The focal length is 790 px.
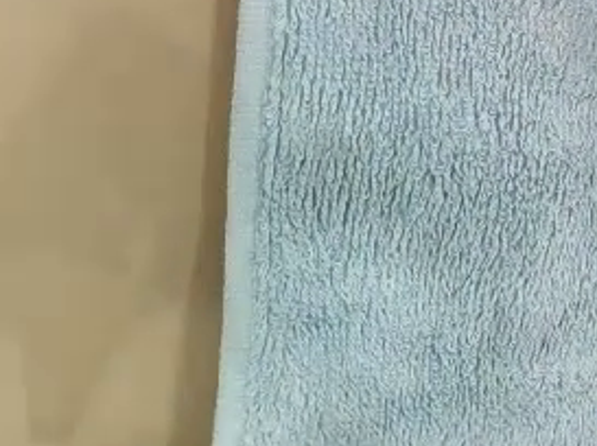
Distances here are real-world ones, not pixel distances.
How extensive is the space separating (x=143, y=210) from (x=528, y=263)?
81mm

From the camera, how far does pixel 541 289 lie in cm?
16.6

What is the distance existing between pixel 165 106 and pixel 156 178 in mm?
14

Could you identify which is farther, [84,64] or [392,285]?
[392,285]

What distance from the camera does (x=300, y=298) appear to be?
157 mm

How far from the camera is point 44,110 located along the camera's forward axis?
13.9cm

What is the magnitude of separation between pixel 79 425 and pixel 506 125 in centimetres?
10.7

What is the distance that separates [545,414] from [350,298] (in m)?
0.057

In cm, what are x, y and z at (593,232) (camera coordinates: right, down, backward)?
(6.4, 0.1, -16.5)

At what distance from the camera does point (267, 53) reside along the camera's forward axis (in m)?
0.144

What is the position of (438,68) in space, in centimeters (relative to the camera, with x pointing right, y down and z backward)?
(2.8, -3.0, -15.2)

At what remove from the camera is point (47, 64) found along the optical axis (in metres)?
0.137

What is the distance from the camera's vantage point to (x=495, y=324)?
16.6 cm

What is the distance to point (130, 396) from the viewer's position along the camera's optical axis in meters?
0.156

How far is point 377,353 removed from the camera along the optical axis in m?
0.163

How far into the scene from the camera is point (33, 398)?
152 millimetres

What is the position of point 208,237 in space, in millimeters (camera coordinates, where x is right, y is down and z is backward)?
(-17, 3, -151)

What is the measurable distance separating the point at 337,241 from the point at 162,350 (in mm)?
41

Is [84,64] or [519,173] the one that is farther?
[519,173]

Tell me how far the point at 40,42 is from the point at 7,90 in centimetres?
1.1
